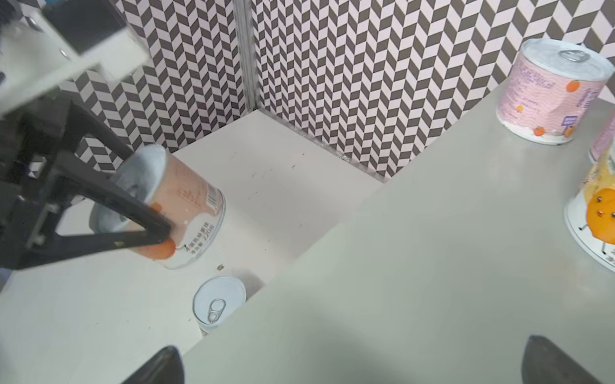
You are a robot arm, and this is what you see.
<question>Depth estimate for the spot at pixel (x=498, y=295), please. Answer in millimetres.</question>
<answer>It's about 182 mm away.</answer>
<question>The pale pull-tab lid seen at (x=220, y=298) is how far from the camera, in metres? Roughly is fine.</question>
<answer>The depth is 0.50 m.</answer>
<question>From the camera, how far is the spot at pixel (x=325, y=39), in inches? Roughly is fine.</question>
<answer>I'd estimate 28 in.</answer>
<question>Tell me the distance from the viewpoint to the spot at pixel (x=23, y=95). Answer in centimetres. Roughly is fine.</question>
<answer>Estimated at 20 cm.</answer>
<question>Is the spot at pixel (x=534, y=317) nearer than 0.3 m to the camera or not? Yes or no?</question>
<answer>Yes.</answer>
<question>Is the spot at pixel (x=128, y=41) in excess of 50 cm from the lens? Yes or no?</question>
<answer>No.</answer>
